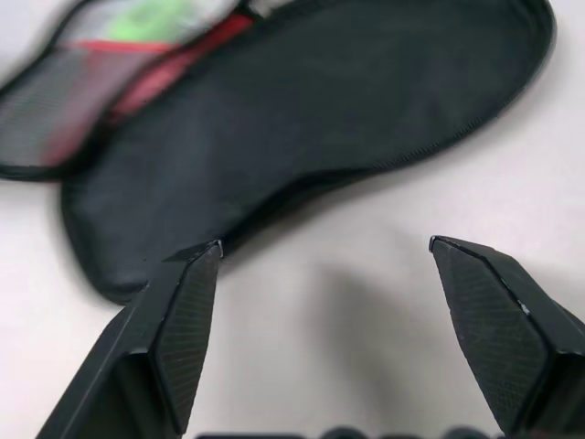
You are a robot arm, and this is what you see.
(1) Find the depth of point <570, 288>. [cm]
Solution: ~11.6 centimeters
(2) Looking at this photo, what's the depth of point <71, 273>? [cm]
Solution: ~17.0 centimeters
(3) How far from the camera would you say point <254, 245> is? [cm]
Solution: ~15.0 centimeters
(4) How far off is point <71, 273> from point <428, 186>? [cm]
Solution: ~16.5 centimeters
